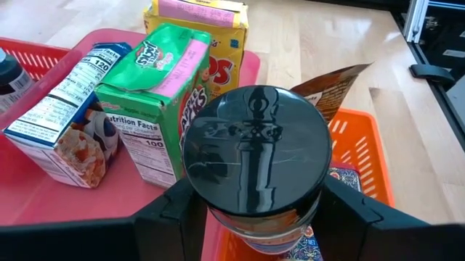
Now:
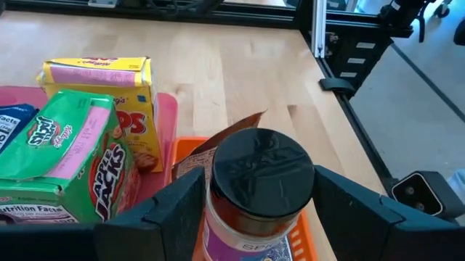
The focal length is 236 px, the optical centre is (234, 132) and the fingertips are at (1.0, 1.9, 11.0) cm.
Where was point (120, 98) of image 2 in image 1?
[213, 41]
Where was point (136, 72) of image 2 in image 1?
[236, 12]
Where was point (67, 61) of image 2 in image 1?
out of view
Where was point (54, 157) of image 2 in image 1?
[157, 77]
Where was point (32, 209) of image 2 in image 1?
[133, 123]
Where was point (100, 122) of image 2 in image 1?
[198, 55]
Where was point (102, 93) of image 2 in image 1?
[200, 30]
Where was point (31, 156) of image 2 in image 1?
[138, 73]
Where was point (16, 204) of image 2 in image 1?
[121, 115]
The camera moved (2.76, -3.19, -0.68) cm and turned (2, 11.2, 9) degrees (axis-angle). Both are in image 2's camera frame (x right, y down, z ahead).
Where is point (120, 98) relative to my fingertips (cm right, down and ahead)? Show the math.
In image 1: (213, 41)
Lens distortion: small
Corrected for the turn = (213, 41) rotated by (-2, -11.2, -9) degrees = (152, 55)
Shift in y = 55 - 98 = -43 px
Pixels from centre = 55 - 132 = -77 px
Depth = (focal length × move down - pixels from centre × move ahead) / shift = (236 × (-3.19) - (-77) × (-0.68)) / (-43) = (-752.84 - 52.36) / (-43) = -805.2 / (-43) = 18.7 cm
Right of the camera = (x - centre x) × depth / focal length = (120 - 234) × 18.7 / 236 = -9.0 cm
Down from the camera = (y - centre y) × depth / focal length = (98 - 132) × 18.7 / 236 = -2.7 cm
From the fingertips = (right, down, depth) - fingertips = (-9.0, -2.7, 18.7) - (1.0, 1.9, 11.0) = (-10.0, -4.6, 7.7) cm
Between the fingers? no
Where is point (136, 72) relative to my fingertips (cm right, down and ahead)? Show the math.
In image 1: (236, 12)
Lens distortion: small
Corrected for the turn = (236, 12) rotated by (-2, -11.2, -9) degrees = (171, 24)
Shift in y = 24 - 72 = -48 px
Pixels from centre = 24 - 132 = -108 px
Depth = (focal length × move down - pixels from centre × move ahead) / shift = (236 × (-3.19) - (-108) × (-0.68)) / (-48) = (-752.84 - 73.44) / (-48) = -826.28 / (-48) = 17.2 cm
Right of the camera = (x - centre x) × depth / focal length = (136 - 234) × 17.2 / 236 = -7.1 cm
Down from the camera = (y - centre y) × depth / focal length = (72 - 132) × 17.2 / 236 = -4.4 cm
From the fingertips = (right, down, depth) - fingertips = (-7.1, -4.4, 17.2) - (1.0, 1.9, 11.0) = (-8.1, -6.3, 6.2) cm
Between the fingers? no
